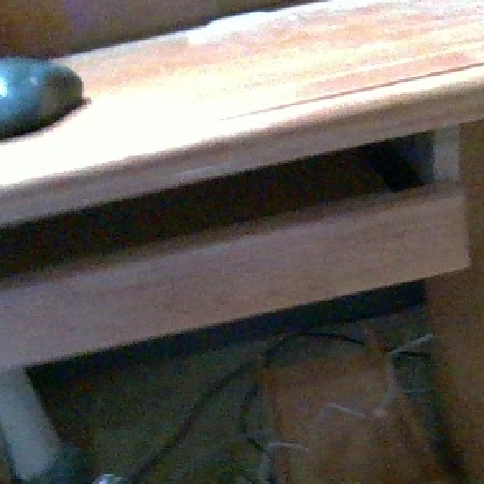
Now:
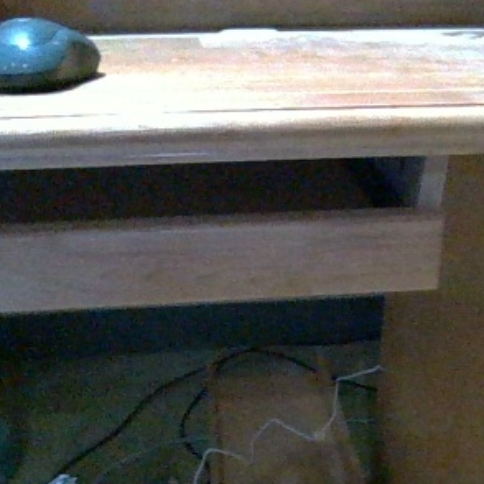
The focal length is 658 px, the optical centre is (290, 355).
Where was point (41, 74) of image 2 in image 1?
[24, 114]
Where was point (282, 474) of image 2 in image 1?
[347, 458]
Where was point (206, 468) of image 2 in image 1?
[270, 462]
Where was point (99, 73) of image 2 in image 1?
[85, 98]
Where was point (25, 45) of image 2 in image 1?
[2, 88]
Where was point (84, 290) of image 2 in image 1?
[104, 330]
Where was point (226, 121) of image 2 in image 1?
[215, 132]
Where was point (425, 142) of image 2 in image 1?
[430, 116]
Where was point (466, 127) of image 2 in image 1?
[474, 90]
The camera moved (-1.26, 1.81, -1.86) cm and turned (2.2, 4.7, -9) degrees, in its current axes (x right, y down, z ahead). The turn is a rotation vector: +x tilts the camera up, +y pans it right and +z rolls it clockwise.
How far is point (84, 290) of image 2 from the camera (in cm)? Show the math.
In image 1: (104, 330)
Lens distortion: small
With the camera's turn undone = (104, 330) rotated by (-2.2, -4.7, 9) degrees = (49, 321)
Disparity in x = 49 − 84 = -35 px
Pixels from centre = 49 − 290 = -241 px
Depth = (focal length × move right − pixels from centre × move ahead) ÷ disparity = (658 × (-1.26) − (-241) × (-1.86)) ÷ (-35) = (-829.08 − 448.26) ÷ (-35) = -1277.34 ÷ (-35) = 36.5 cm
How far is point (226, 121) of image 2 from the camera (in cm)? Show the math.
In image 1: (215, 132)
Lens distortion: small
With the camera's turn undone = (215, 132) rotated by (-2.2, -4.7, 9) degrees = (195, 144)
Disparity in x = 195 − 226 = -31 px
Pixels from centre = 195 − 290 = -95 px
Depth = (focal length × move right − pixels from centre × move ahead) ÷ disparity = (658 × (-1.26) − (-95) × (-1.86)) ÷ (-31) = (-829.08 − 176.7) ÷ (-31) = -1005.78 ÷ (-31) = 32.4 cm
